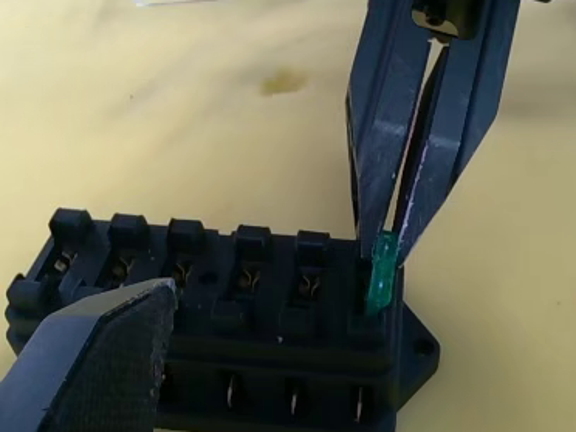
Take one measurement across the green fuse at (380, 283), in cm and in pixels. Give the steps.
Actual size: about 1.8 cm
Edge pixels: (377, 313), (388, 233)
Size in the image = sqrt((388 - 377)^2 + (313 - 233)^2) = 81 px
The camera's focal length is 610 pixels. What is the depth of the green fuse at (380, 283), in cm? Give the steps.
Depth = focal length * actual size / size in the image = 610 * 1.8 / 81 = 13.6 cm
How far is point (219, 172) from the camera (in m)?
0.20
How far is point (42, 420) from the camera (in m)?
0.06
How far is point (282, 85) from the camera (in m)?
0.24
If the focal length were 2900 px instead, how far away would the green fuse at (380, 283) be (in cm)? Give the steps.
Depth = focal length * actual size / size in the image = 2900 * 1.8 / 81 = 64.4 cm
